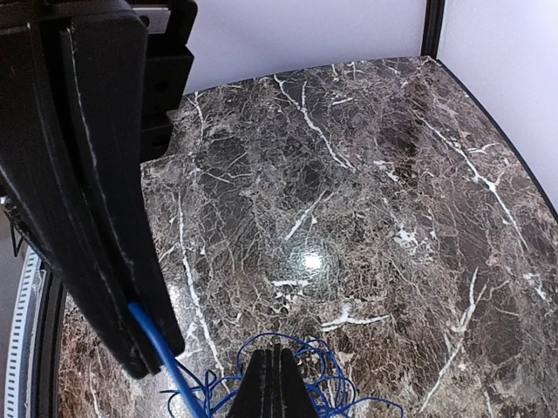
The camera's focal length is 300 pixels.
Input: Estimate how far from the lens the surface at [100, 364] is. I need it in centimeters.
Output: ~28.8 centimeters
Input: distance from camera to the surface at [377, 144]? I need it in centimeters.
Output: ~40.6 centimeters
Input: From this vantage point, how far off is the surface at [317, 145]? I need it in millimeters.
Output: ~421 millimeters
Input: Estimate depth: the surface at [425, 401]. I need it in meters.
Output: ~0.221 meters
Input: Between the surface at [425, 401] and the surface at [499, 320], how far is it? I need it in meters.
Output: ~0.121 meters
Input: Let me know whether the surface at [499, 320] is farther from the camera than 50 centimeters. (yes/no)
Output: no
